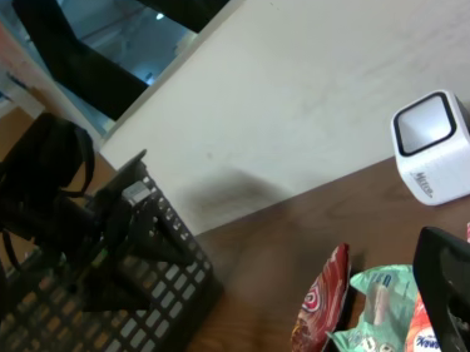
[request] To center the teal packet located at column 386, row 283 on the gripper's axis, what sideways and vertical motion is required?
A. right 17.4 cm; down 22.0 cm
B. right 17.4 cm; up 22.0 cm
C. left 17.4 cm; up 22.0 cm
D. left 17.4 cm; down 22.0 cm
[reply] A
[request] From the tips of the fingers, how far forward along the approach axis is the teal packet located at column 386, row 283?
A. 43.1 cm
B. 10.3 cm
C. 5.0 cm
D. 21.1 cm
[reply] D
